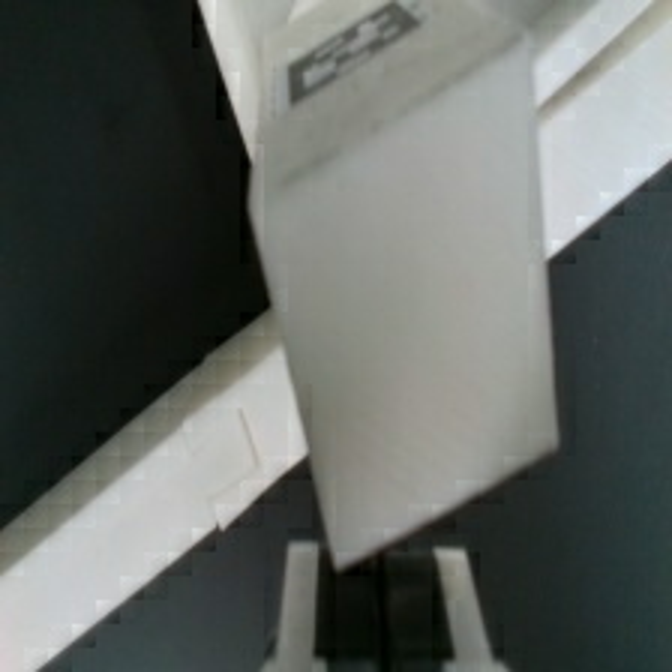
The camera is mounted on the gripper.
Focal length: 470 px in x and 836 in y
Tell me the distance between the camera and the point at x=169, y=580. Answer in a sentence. The z-distance from the camera to the point at x=169, y=580 is 0.178 m.
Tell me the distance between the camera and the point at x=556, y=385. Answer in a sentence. The z-distance from the camera to the point at x=556, y=385 is 0.173 m.
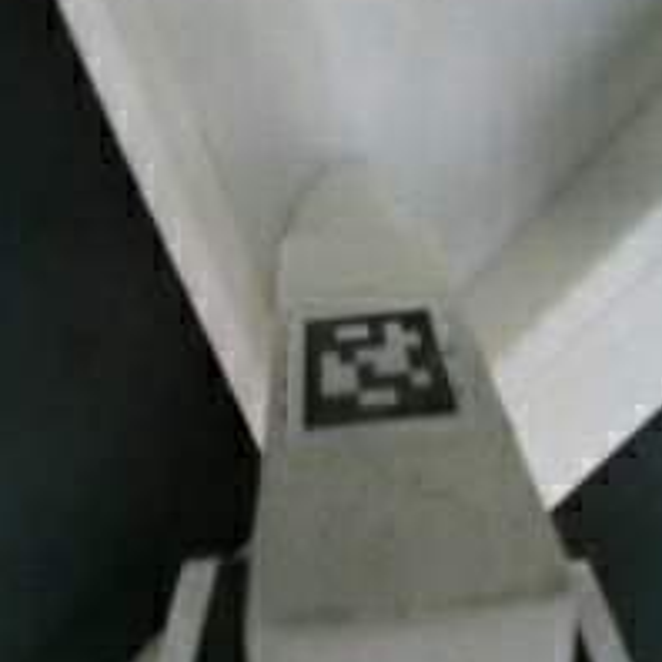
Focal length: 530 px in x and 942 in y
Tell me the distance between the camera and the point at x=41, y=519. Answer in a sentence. The z-distance from the camera to the point at x=41, y=519 is 0.152 m.
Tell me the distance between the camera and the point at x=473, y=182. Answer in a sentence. The z-distance from the camera to the point at x=473, y=182 is 0.134 m.
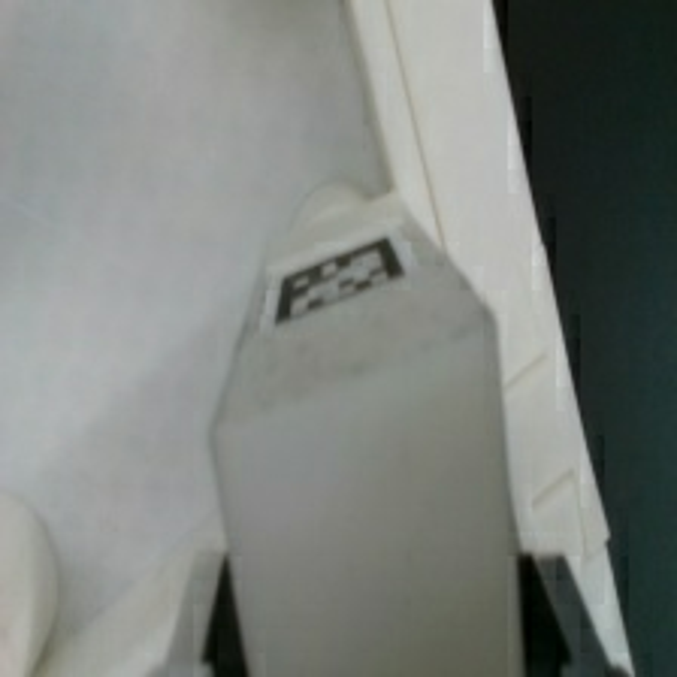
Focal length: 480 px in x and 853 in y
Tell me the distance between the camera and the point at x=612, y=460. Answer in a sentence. The z-distance from the camera to the point at x=612, y=460 is 0.155 m.
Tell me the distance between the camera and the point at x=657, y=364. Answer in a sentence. The z-distance from the camera to the point at x=657, y=364 is 0.151 m.
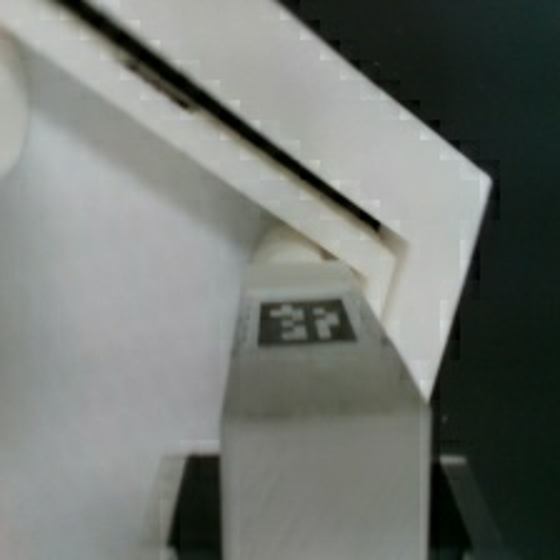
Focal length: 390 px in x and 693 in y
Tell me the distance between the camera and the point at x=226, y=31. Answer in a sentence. The z-distance from the camera to the point at x=226, y=31 is 0.114 m.
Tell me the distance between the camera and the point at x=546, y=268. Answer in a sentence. The z-distance from the camera to the point at x=546, y=268 is 0.162 m.
